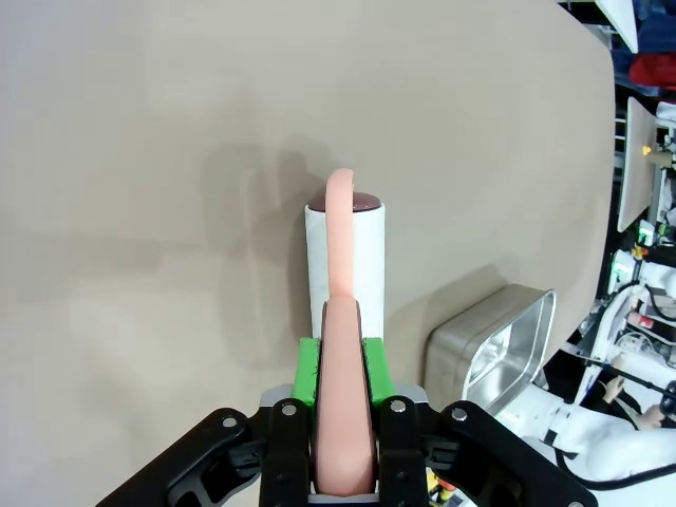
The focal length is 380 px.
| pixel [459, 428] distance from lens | 9.4 centimetres |
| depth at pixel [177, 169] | 17.3 centimetres |
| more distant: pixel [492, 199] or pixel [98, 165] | Pixel [492, 199] |
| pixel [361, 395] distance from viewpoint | 11.1 centimetres |
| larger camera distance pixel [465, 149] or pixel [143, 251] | Pixel [465, 149] |
